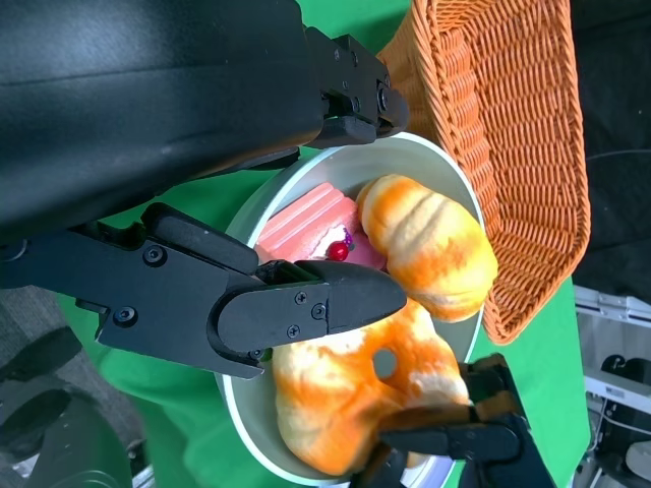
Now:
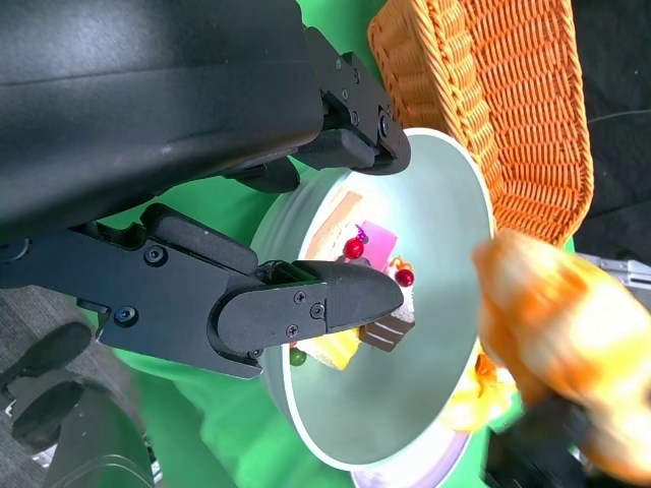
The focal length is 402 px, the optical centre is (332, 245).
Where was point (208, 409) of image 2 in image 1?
[190, 436]
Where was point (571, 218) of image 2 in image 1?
[566, 261]
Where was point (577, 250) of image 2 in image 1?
[575, 283]
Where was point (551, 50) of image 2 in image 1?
[554, 95]
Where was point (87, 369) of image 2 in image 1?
[77, 376]
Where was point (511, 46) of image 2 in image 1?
[514, 88]
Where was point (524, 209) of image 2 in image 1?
[519, 249]
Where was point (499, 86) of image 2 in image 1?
[501, 126]
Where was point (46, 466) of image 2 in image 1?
[26, 476]
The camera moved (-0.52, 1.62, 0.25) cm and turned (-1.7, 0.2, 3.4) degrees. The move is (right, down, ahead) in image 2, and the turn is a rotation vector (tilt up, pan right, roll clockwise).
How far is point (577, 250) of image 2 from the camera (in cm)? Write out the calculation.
Match in image 1: (575, 283)
Lens distortion: small
Corrected for the turn = (575, 283) rotated by (1.7, -0.2, -3.4) degrees = (574, 257)
Shift in y = 257 - 250 = 7 px, too small to triangulate
Estimated depth ≈ 101.2 cm
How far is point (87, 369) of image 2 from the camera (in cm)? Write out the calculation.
Match in image 1: (77, 376)
Lens distortion: small
Corrected for the turn = (77, 376) rotated by (1.7, -0.2, -3.4) degrees = (85, 378)
Shift in y = 378 - 369 = 9 px, too small to triangulate
Estimated depth ≈ 79.3 cm
